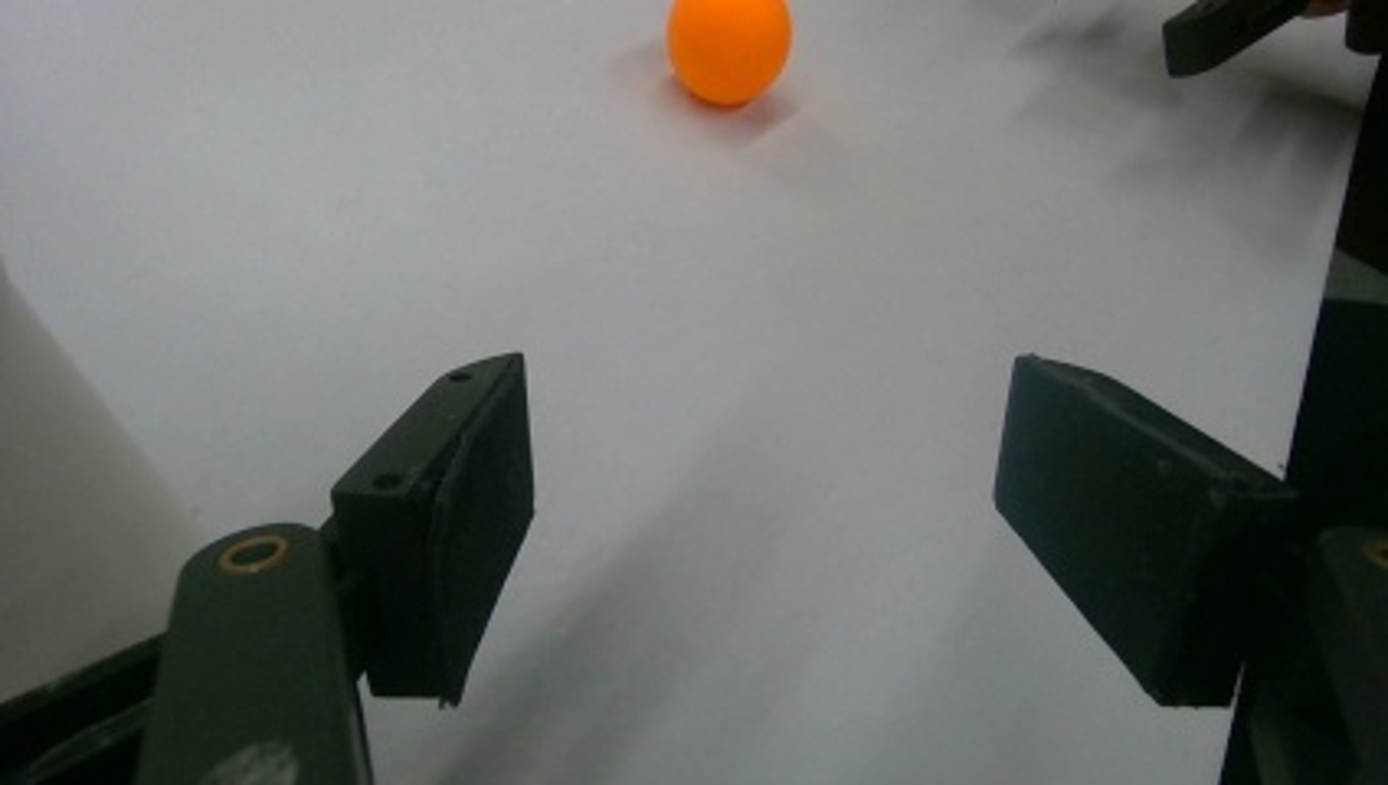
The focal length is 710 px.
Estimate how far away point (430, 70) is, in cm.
22.7
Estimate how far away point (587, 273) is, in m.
0.189
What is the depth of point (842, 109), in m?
0.252
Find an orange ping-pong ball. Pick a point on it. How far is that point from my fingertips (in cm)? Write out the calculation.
Where the fingertips would meet: at (757, 405), depth ≈ 11.2 cm
Orange ping-pong ball: at (725, 34), depth ≈ 21.5 cm
Forward = object depth − fingertip depth = 21.5 − 11.2 = 10.3 cm
Right of the fingertips ≈ -0.1 cm
Down from the fingertips ≈ -11.1 cm
Total distance = √(forward² + right² + down²) = √(10.3² + (-0.1)² + (-11.1)²) = 15.1 cm
